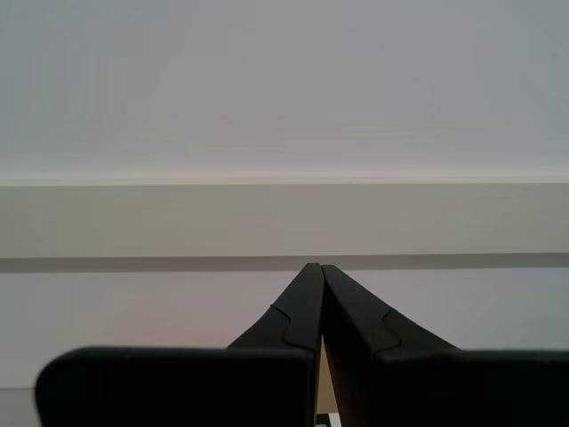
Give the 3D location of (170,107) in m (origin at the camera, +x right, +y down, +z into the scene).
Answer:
(-0.103, -0.096, 0.318)

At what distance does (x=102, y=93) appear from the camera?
1.042ft

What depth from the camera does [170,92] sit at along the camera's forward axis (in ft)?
1.04

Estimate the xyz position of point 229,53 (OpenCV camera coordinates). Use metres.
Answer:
(-0.045, -0.134, 0.294)

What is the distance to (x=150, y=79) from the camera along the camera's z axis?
31.3 centimetres

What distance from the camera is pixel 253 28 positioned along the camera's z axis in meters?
0.28

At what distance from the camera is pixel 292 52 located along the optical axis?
0.888 feet

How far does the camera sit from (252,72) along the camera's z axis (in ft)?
0.94

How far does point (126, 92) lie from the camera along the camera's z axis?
31.7 centimetres

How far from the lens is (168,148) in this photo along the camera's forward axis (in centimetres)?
31.8

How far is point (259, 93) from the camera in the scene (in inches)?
11.12

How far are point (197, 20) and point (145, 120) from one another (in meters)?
0.10

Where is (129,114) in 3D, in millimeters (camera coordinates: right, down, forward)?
(-142, -91, 322)
